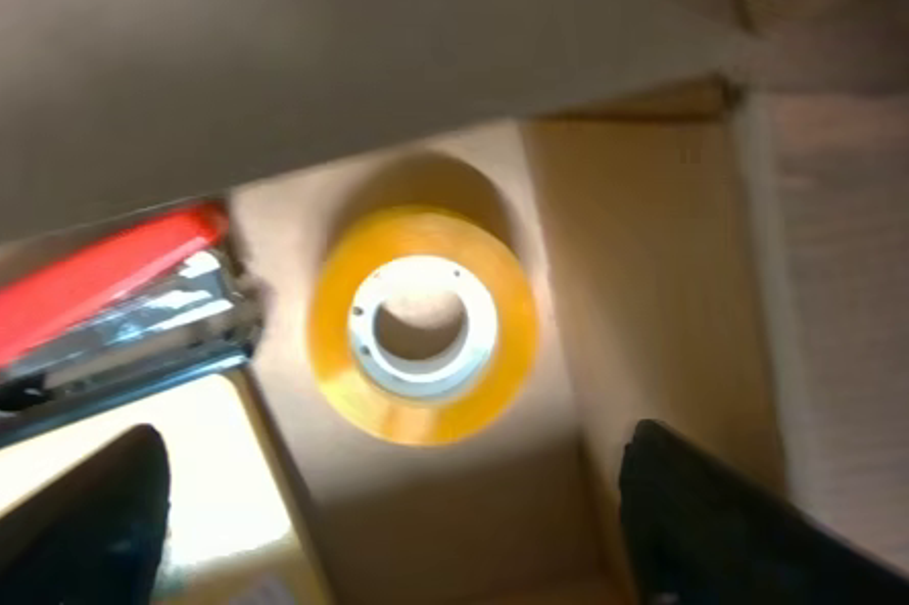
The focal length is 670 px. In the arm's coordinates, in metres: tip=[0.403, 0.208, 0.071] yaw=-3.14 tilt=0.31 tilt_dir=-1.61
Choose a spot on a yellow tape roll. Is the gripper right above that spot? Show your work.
Yellow tape roll: at (413, 403)
Going straight down, the gripper lands at: (383, 338)
Offset right in the image ≈ 0.008 m
Offset up in the image ≈ -0.016 m
Image right, in the arm's axes = (cos(yaw), sin(yaw)) = (cos(-3.14), sin(-3.14)) = (-1.000, -0.002)
Image up, in the arm's axes = (-sin(yaw), cos(yaw)) = (0.002, -1.000)
Move = offset right × image right + offset up × image up = 0.008 × (-1.000, -0.002) + (-0.016) × (0.002, -1.000) = (-0.008, 0.016) m
New position = tip + move = (0.403, 0.208) + (-0.008, 0.016) = (0.395, 0.224) m
Distance to move = √((-0.008)² + 0.016²) = 0.018 m
Lined up (within 0.02 m)? 0.018 < 0.02, so yes
